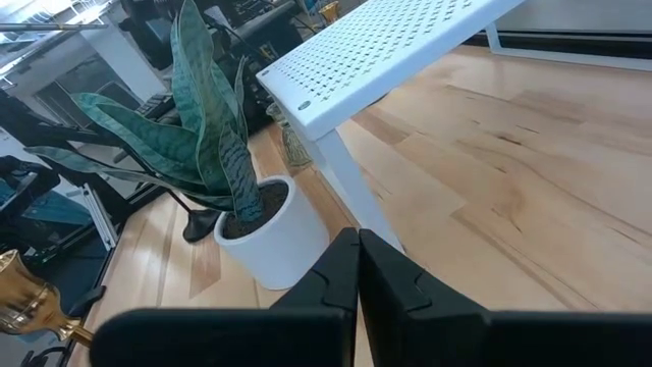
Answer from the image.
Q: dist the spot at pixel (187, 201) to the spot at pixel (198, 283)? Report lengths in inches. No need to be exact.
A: 10 inches
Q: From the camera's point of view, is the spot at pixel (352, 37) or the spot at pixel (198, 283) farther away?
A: The spot at pixel (198, 283)
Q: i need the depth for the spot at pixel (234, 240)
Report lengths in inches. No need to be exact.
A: 12 inches
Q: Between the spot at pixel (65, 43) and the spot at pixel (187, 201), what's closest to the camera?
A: The spot at pixel (187, 201)
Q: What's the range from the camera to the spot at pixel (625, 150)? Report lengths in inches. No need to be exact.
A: 10 inches
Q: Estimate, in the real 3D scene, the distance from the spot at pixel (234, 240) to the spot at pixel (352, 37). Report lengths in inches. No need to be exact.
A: 9 inches
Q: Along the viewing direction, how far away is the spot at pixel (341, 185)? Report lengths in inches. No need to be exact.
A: 9 inches
